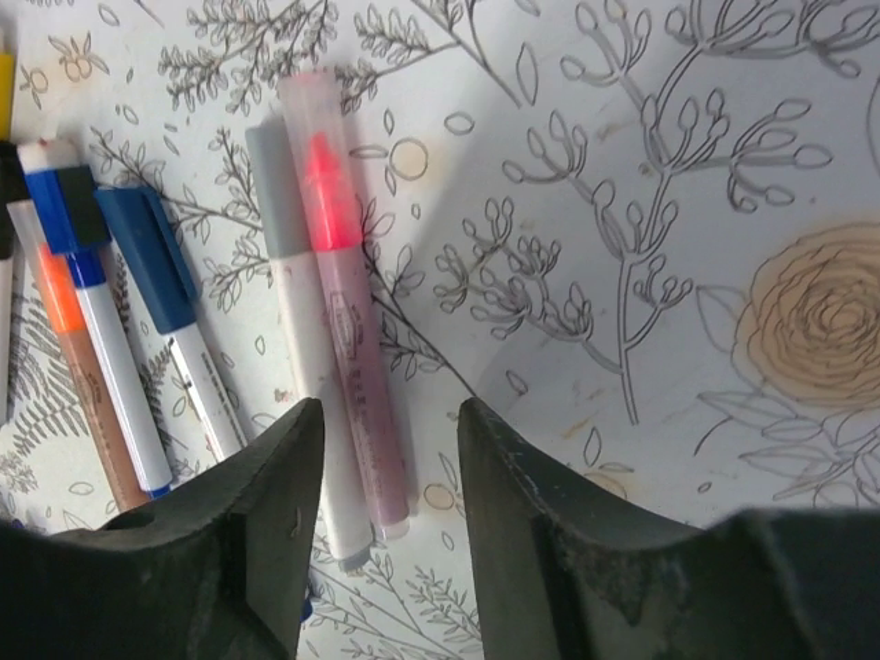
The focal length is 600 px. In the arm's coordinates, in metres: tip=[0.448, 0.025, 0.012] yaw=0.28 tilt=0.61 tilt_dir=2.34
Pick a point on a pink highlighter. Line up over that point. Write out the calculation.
Pink highlighter: at (308, 92)
Spot straight below the gripper: (401, 394)
Offset right in the image ≈ -0.020 m
Offset up in the image ≈ 0.074 m
Image right, in the arm's axes = (cos(yaw), sin(yaw)) = (cos(0.28), sin(0.28)) = (0.961, 0.276)
Image up, in the arm's axes = (-sin(yaw), cos(yaw)) = (-0.276, 0.961)
Move = offset right × image right + offset up × image up = -0.020 × (0.961, 0.276) + 0.074 × (-0.276, 0.961) = (-0.040, 0.066) m
Goal = tip + move = (0.448, 0.025) + (-0.040, 0.066) = (0.408, 0.091) m
Distance to move = √((-0.040)² + 0.066²) = 0.077 m
Lined up to begin with (within 0.02 m)? 0.077 ≥ 0.02, so no
